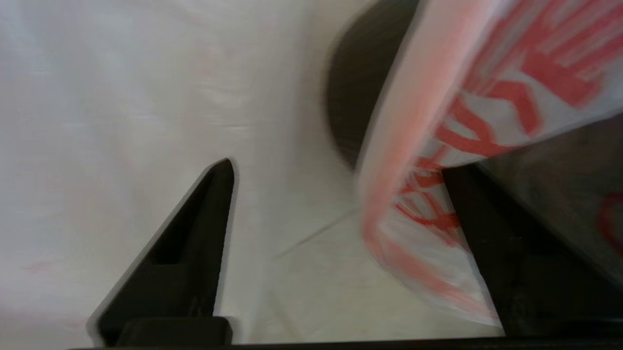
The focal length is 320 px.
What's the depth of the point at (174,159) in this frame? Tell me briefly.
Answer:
Maybe 25.0cm.
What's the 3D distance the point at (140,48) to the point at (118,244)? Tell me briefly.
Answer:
Just about 15.1cm.
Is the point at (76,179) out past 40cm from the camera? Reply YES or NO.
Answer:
NO
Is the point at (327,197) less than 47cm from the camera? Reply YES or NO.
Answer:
YES
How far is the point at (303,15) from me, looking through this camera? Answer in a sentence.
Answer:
The camera is 27.0cm from the point at (303,15).
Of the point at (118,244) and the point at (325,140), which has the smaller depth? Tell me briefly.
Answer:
Looks like the point at (118,244).
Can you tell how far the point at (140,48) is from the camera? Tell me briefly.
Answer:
About 22.8cm from the camera.
